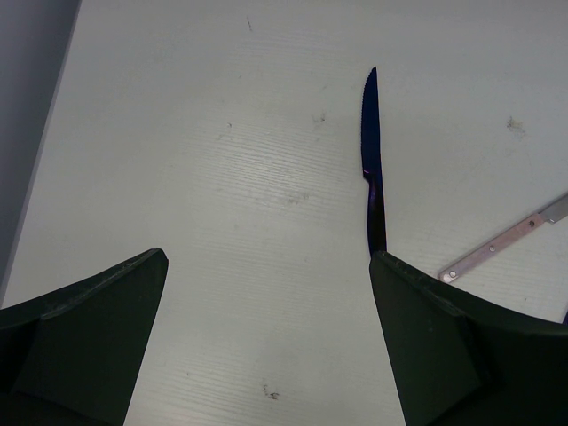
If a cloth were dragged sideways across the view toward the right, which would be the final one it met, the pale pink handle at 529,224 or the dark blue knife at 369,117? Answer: the pale pink handle
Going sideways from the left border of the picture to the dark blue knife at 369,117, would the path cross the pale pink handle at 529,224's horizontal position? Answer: no
